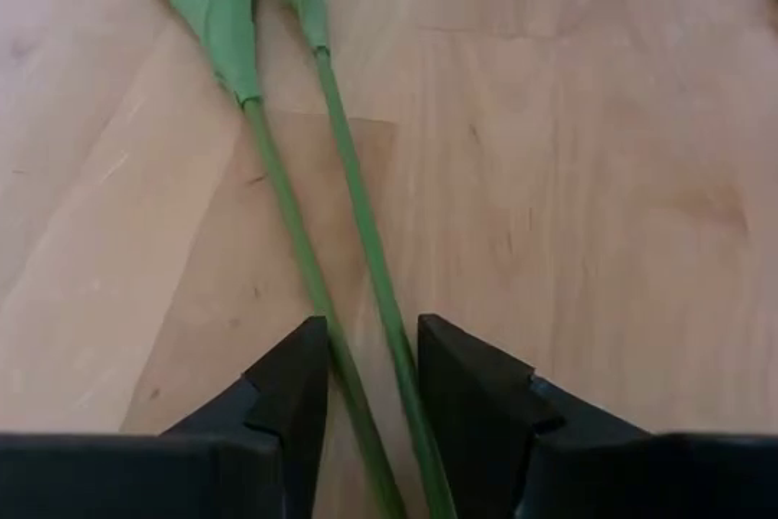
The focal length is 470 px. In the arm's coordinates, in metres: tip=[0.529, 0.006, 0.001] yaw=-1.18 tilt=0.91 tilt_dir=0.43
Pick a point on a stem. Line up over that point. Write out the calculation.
Stem: pixel (346, 369)
Spot straight below the gripper: (372, 347)
Error right in the image ≈ -0.006 m
Error up in the image ≈ -0.005 m
Image right, in the arm's axes = (cos(yaw), sin(yaw)) = (cos(-1.18), sin(-1.18)) = (0.381, -0.925)
Image up, in the arm's axes = (-sin(yaw), cos(yaw)) = (0.925, 0.381)
Move = error right · image right + error up · image up = -0.006 · (0.381, -0.925) + (-0.005) · (0.925, 0.381) = (-0.007, 0.004) m
Goal = tip + move = (0.529, 0.006) + (-0.007, 0.004) = (0.522, 0.010) m
Distance to move = √((-0.007)² + 0.004²) = 0.008 m
Lined up before moving (within 0.02 m)? 0.008 < 0.02, so yes
